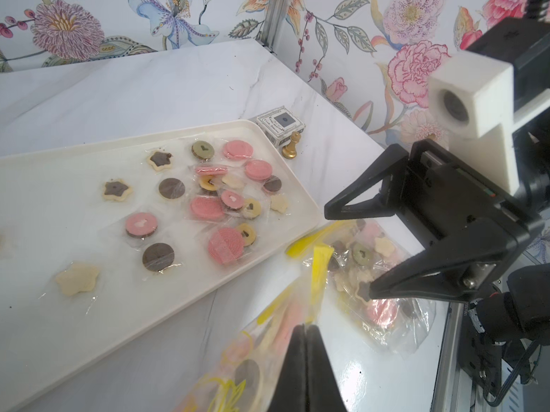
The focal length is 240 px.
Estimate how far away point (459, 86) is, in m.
0.11
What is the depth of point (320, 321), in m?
0.31
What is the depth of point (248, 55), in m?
0.59
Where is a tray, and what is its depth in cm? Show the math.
Position in the image: (36, 192)
Opposite edges: (47, 150), (152, 326)
Span in pixels = √((152 − 47)² + (326 − 150)²) = 205 px
Real span ≈ 22.6 cm
Distance = focal length × real span / span in pixels = 240 × 22.6 / 205 = 26.5 cm
